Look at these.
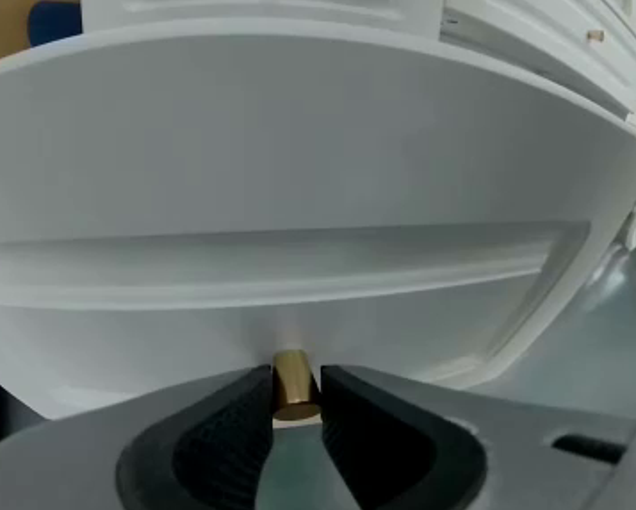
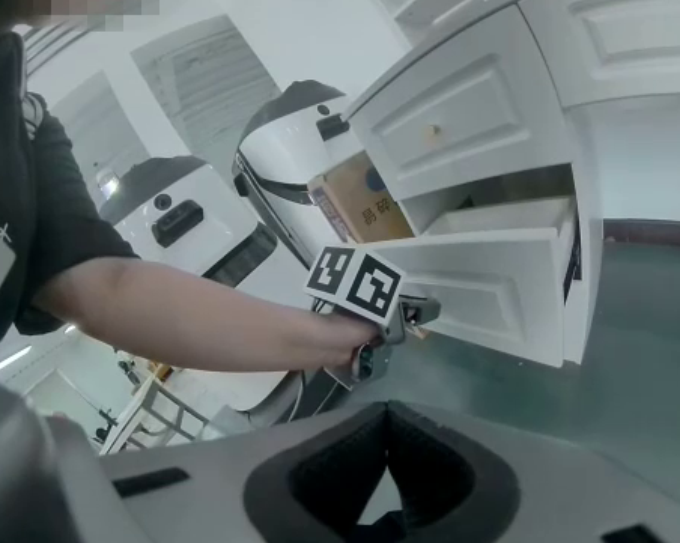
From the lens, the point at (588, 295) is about 10.7 in away.
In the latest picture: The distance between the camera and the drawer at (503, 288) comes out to 8.7 in.
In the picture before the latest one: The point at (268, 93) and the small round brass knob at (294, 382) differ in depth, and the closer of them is the point at (268, 93).
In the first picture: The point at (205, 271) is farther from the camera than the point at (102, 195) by 1.2 in.
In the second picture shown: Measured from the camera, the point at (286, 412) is 27.9 in away.
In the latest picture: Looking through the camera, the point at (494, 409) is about 17.7 in away.
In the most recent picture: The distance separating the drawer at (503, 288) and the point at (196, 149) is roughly 182.0 in.
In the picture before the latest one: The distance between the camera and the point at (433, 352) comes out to 5.7 in.
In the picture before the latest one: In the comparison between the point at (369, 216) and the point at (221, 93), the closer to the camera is the point at (221, 93).
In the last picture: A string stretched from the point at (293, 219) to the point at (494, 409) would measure 40.0 in.
